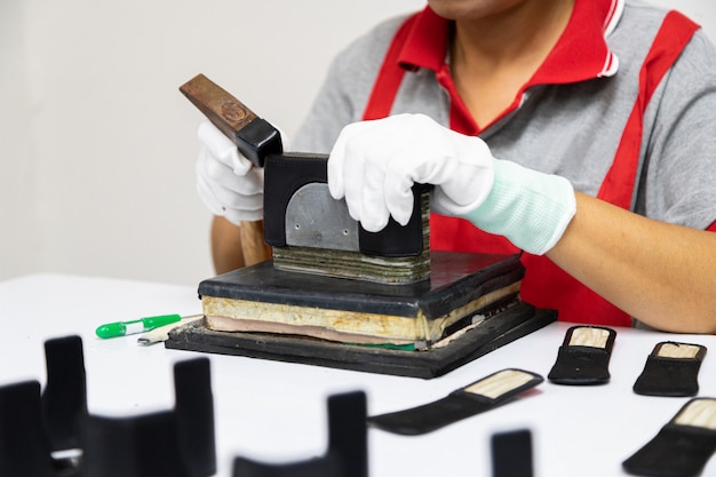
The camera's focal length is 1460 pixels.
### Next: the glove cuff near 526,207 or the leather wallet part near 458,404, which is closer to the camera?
The leather wallet part.

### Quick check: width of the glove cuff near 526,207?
0.090 m.

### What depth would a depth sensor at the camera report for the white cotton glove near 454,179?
1.143 m.

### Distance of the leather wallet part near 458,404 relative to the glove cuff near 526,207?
0.232 m.

